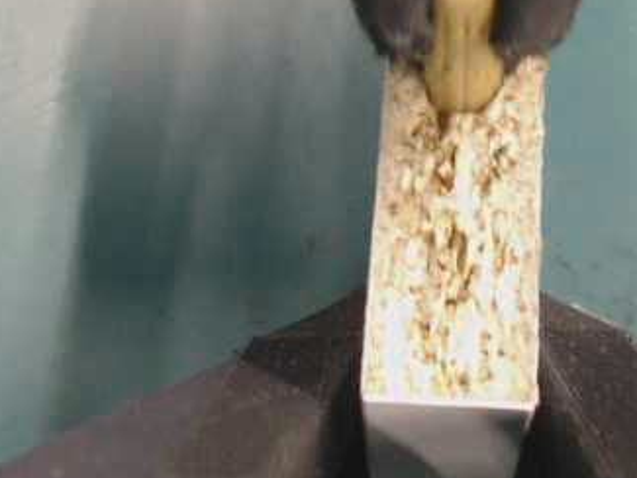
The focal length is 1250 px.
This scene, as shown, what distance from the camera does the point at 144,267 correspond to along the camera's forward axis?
17.2cm

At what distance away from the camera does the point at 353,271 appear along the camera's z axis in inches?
6.73

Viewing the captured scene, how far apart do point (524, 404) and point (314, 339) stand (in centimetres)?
2.4

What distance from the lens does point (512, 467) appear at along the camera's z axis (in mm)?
141

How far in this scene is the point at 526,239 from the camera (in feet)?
0.375

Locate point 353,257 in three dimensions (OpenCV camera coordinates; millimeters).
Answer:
(5, 3, 172)

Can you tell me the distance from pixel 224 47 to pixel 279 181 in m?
0.023

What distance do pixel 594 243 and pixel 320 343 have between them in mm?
57

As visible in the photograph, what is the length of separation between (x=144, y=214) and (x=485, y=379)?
69mm

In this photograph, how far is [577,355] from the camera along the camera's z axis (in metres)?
0.125

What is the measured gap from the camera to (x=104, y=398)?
165 mm

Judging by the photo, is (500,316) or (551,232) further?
(551,232)

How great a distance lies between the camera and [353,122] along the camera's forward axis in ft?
0.591

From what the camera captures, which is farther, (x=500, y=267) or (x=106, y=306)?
(x=106, y=306)

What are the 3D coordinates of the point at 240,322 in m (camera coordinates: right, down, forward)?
(-0.011, 0.011, 0.169)

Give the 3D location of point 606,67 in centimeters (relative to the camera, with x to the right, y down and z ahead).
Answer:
(4.3, -2.6, 18.4)

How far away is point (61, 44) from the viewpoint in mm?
187

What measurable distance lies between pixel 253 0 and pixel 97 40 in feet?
0.078

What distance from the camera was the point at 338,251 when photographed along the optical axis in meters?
0.172

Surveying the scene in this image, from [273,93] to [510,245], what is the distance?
75 mm

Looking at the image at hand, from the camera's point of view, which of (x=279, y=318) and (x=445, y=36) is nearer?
(x=445, y=36)
